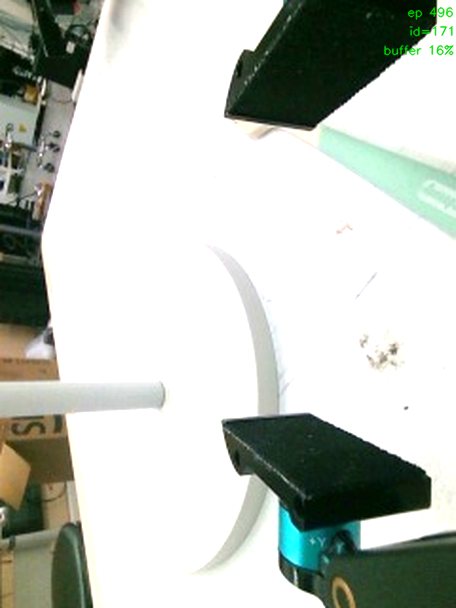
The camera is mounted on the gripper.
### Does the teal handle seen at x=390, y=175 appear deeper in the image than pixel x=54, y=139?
No

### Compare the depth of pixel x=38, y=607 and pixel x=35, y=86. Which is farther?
It would be pixel x=35, y=86.

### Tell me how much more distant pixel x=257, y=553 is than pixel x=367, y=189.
About 1.1 inches further away.

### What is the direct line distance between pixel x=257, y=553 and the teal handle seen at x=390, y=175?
They're about 7.2 inches apart.

